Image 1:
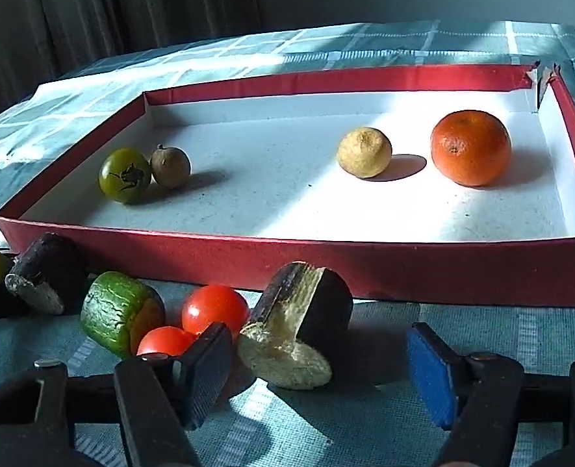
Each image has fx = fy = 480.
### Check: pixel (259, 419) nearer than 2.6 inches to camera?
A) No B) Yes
A) No

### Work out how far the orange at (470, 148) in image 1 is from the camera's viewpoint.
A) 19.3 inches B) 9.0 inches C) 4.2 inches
B) 9.0 inches

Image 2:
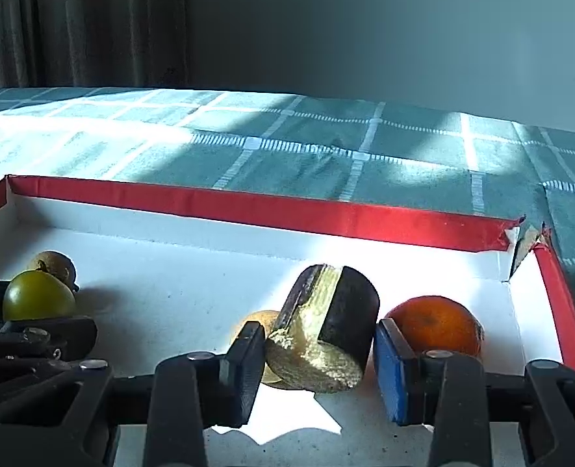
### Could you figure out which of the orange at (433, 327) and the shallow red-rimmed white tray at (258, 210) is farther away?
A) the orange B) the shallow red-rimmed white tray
B) the shallow red-rimmed white tray

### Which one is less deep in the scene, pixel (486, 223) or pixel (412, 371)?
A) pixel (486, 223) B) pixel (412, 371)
B) pixel (412, 371)

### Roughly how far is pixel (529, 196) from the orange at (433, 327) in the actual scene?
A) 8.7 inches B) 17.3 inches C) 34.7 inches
A) 8.7 inches

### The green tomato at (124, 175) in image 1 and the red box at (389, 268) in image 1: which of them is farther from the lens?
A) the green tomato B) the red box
A) the green tomato

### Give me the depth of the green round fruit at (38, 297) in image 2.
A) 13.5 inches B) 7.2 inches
B) 7.2 inches

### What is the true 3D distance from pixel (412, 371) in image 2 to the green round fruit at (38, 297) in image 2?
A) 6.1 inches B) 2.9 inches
A) 6.1 inches

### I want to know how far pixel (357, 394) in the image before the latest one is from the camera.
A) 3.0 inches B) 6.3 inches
B) 6.3 inches

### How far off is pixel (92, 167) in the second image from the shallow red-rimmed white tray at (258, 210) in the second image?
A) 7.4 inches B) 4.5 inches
A) 7.4 inches

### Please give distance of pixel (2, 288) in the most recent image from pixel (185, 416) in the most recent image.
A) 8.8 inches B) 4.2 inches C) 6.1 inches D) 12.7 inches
C) 6.1 inches

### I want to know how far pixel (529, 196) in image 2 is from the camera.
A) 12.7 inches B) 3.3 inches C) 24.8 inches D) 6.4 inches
A) 12.7 inches

